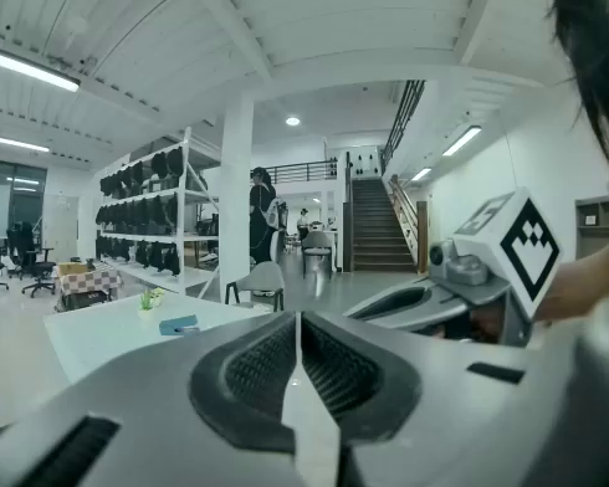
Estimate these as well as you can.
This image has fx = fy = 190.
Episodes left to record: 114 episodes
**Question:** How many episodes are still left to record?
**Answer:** 114 episodes

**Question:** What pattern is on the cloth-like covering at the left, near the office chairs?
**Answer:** Checkered

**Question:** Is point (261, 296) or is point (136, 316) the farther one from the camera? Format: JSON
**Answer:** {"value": "point (261, 296)"}

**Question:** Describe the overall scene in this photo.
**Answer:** A grey gripper fills the foreground of a bright indoor workspace, with a second device carrying a marker block and part of a person's arm at the right. Beyond it are a pale table with a small plant, white shelves holding rows of dark items, and some chairs. A staircase with railings leads to an upper level at the back.

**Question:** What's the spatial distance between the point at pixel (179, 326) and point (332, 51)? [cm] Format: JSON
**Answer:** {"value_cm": 244.3}

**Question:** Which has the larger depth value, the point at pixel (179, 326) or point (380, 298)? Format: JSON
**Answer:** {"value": "point at pixel (179, 326)"}

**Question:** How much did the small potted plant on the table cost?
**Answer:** The photo can't tell us what the plant cost.

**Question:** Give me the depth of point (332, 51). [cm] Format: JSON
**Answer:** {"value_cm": 130.9}

